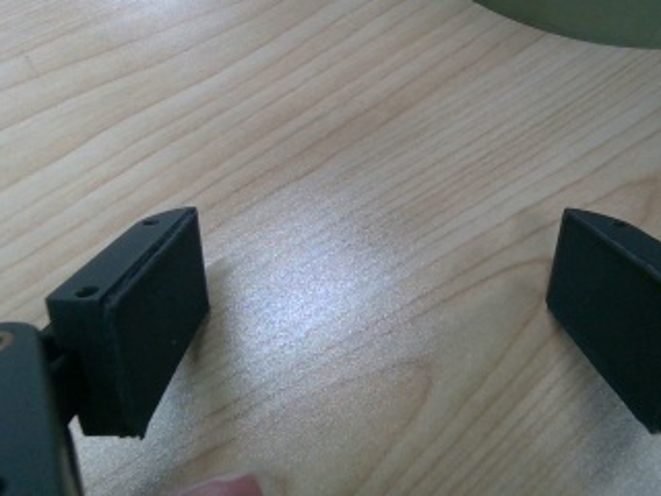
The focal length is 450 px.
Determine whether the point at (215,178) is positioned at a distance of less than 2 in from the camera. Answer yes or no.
No
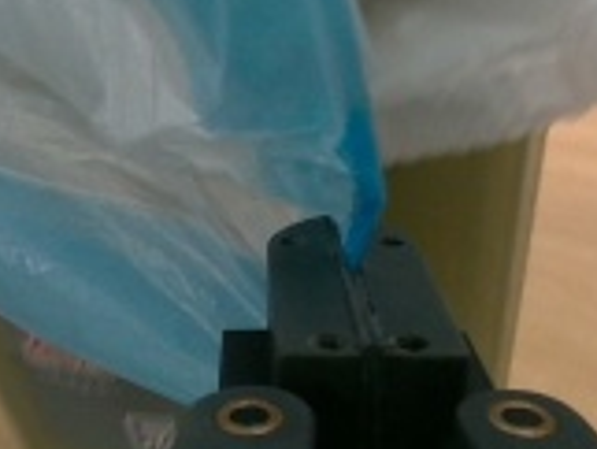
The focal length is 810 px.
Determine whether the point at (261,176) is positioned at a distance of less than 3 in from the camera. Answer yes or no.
No
